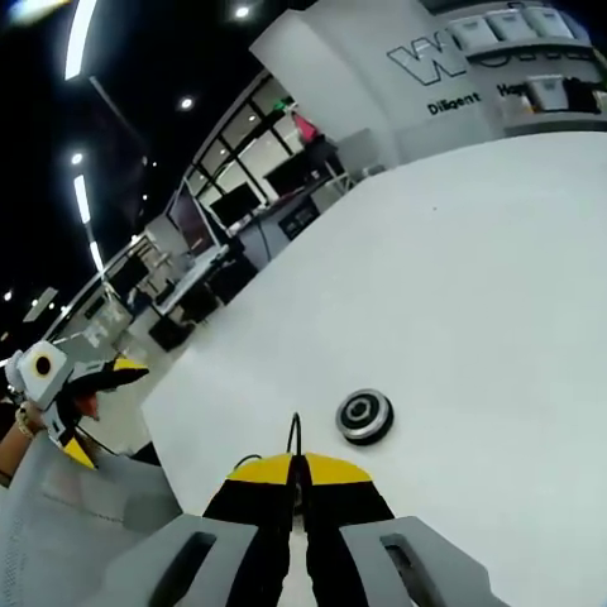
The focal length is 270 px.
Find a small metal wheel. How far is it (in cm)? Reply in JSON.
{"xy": [364, 417], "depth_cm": 17.5}
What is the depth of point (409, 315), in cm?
25.8
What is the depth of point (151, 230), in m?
4.624
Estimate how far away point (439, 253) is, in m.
0.304
